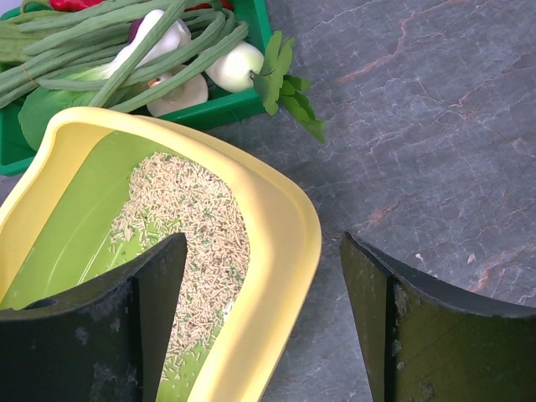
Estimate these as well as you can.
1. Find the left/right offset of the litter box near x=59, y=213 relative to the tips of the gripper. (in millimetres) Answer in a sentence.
For the fingers to line up with the litter box near x=59, y=213, the hand should shift 216 mm left.
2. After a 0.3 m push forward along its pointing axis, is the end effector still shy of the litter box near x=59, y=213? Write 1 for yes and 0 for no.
0
